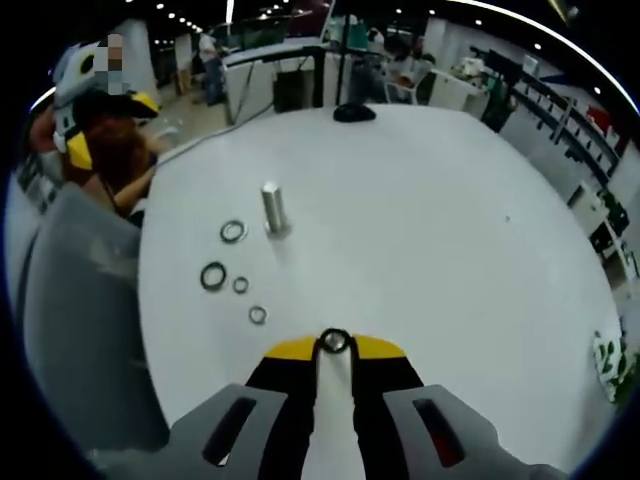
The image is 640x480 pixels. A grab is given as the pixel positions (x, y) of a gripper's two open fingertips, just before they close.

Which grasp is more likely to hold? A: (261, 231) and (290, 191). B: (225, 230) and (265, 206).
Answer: A

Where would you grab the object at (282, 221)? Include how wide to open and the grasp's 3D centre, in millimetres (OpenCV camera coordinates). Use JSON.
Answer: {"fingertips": [[255, 214], [293, 206]], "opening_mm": 41, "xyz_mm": [-55, -35, 216]}

